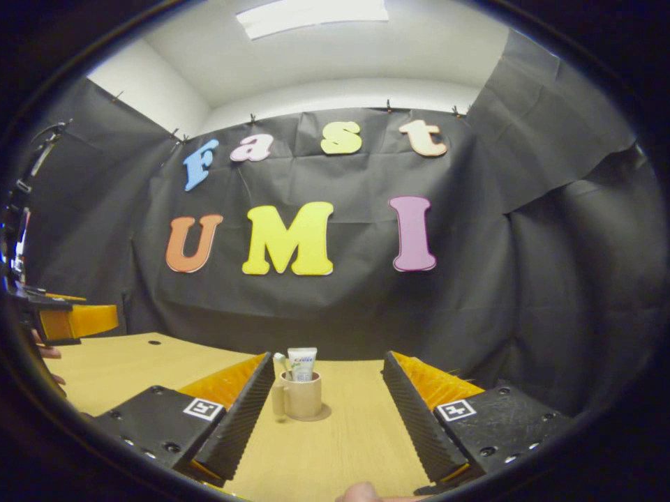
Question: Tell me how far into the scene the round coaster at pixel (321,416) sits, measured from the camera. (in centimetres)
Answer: The distance from the camera to the round coaster at pixel (321,416) is 30 centimetres.

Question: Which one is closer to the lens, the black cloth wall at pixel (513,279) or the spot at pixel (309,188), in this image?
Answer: In this photo, of the black cloth wall at pixel (513,279) and the spot at pixel (309,188), the one closer to the camera is the black cloth wall at pixel (513,279).

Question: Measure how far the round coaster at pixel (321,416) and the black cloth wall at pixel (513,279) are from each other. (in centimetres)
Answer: In the real scene, the round coaster at pixel (321,416) and the black cloth wall at pixel (513,279) are separated by 80 centimetres, point to point.

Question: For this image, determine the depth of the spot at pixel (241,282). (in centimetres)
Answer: The z-distance from the camera to the spot at pixel (241,282) is 77 centimetres.

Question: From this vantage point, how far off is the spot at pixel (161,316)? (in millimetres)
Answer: In this image, the depth of the spot at pixel (161,316) is roughly 771 millimetres.

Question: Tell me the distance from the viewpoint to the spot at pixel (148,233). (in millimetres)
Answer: Measured from the camera, the spot at pixel (148,233) is 975 millimetres away.

